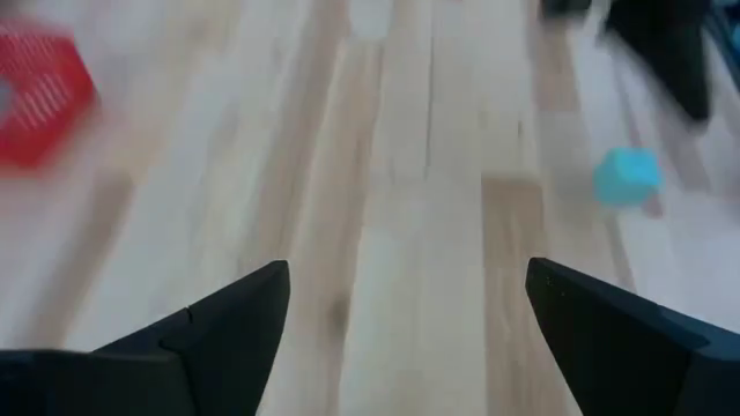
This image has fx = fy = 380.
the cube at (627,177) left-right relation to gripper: right
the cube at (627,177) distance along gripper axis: 0.154 metres
